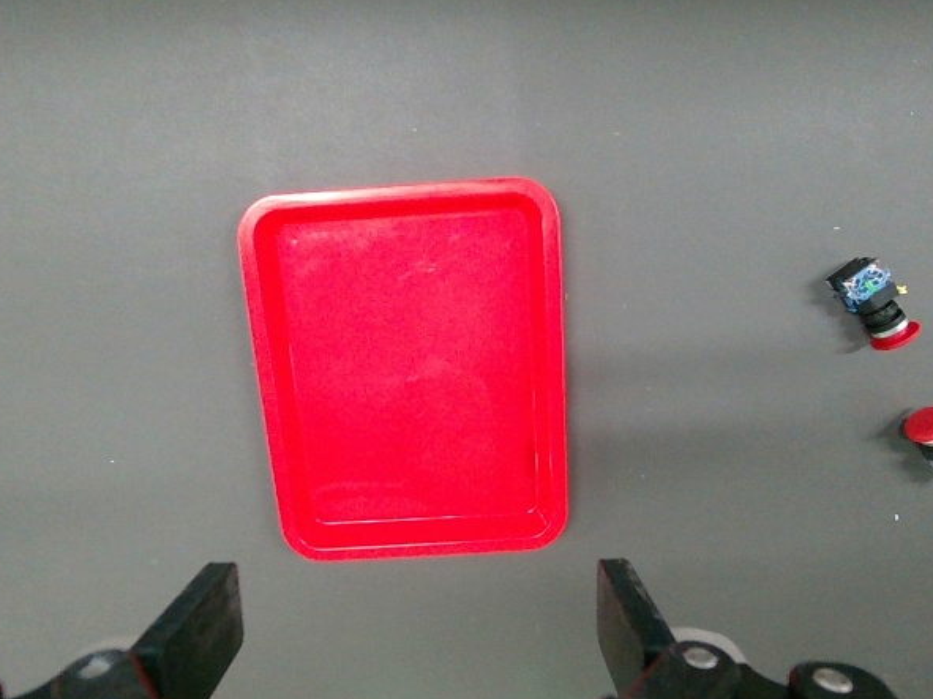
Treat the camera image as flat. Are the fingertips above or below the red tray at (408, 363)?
Below

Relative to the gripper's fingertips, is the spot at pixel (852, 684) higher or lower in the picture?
Lower

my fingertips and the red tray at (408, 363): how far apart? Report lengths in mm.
About 400 mm

